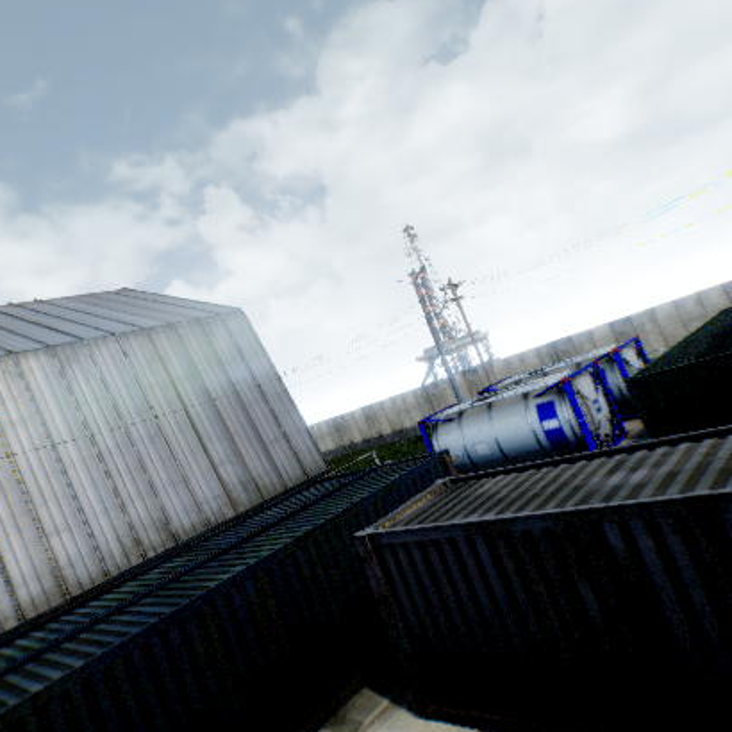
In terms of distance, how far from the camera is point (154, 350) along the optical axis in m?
25.9

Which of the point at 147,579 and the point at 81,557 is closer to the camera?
the point at 147,579

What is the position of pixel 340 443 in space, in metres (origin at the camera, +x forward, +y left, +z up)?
(52.88, 2.57, -7.21)

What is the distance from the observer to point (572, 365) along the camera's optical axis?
26.0 metres

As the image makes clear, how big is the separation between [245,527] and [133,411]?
38.1 ft

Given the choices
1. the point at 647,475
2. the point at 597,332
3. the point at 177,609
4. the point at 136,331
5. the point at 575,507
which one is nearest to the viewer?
the point at 575,507

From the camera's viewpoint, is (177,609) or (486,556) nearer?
(486,556)

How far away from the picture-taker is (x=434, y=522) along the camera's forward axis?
891 centimetres

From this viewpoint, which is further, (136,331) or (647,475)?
(136,331)

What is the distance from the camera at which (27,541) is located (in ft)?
62.8

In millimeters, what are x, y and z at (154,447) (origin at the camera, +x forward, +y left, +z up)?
(23622, 8970, -3444)

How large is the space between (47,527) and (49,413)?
4.47 meters

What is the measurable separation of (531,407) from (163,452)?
588 inches

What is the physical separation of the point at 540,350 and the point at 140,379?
1006 inches

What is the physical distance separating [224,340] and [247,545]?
17.8 metres

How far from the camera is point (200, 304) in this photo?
1269 inches

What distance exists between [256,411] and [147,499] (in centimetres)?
698

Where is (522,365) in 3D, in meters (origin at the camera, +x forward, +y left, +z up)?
(39.59, -10.47, 0.04)

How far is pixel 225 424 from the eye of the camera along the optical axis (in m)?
26.3

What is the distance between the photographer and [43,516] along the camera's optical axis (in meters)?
19.8

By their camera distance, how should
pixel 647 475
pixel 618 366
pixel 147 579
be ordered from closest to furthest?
pixel 647 475, pixel 147 579, pixel 618 366

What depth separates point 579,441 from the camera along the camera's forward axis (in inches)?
807

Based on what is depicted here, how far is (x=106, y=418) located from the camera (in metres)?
22.9
